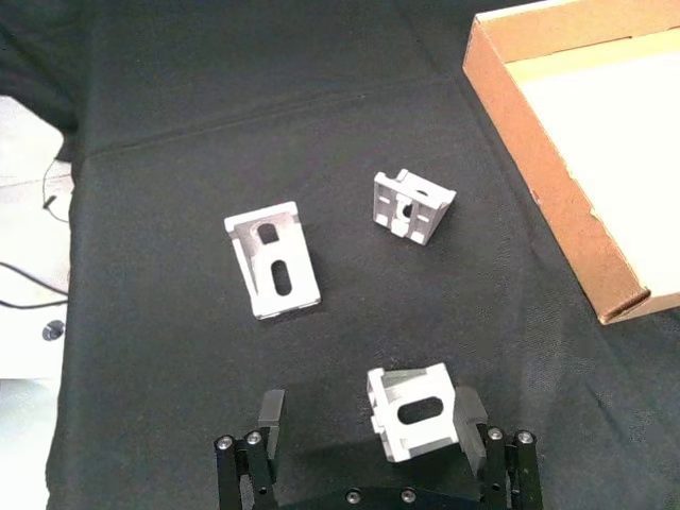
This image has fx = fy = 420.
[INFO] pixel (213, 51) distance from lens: 0.32 metres
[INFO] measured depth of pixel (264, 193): 0.26 metres
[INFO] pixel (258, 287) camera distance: 0.22 metres
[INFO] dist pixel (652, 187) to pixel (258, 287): 0.24 metres
